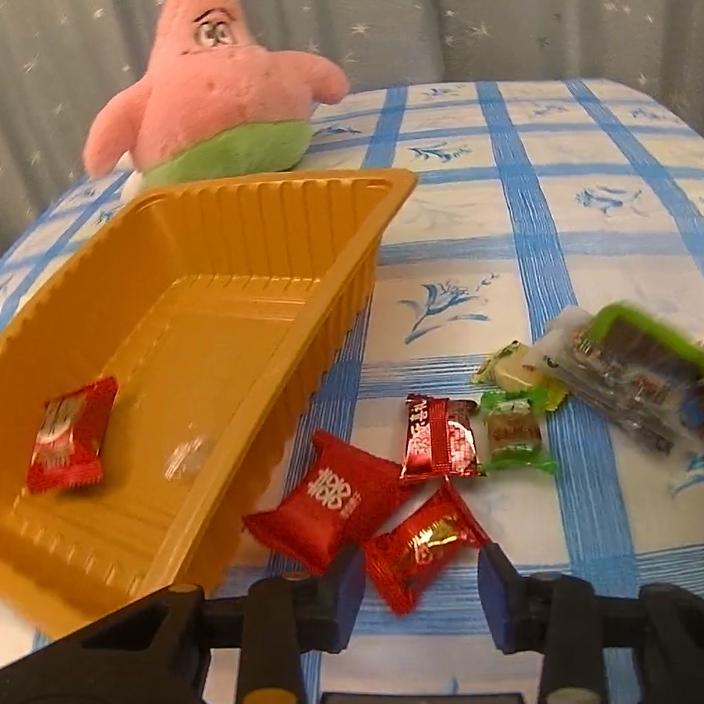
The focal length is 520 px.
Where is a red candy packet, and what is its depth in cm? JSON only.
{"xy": [407, 557], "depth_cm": 18.3}
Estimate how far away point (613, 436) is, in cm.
21.8
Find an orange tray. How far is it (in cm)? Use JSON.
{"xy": [218, 299], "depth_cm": 31.6}
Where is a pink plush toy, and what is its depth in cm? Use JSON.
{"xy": [218, 105], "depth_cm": 32.6}
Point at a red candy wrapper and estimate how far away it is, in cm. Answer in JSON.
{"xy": [75, 422], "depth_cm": 22.2}
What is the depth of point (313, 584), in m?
0.102
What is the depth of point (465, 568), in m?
0.188
